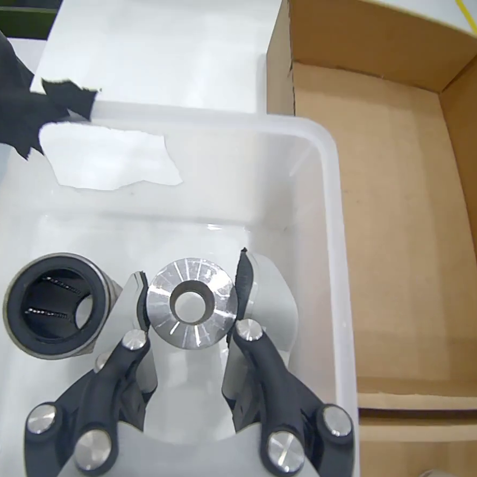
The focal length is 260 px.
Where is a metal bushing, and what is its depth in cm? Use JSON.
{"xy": [60, 300], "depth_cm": 16.0}
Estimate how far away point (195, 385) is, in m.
0.18
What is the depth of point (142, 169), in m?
0.15
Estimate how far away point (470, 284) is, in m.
0.21
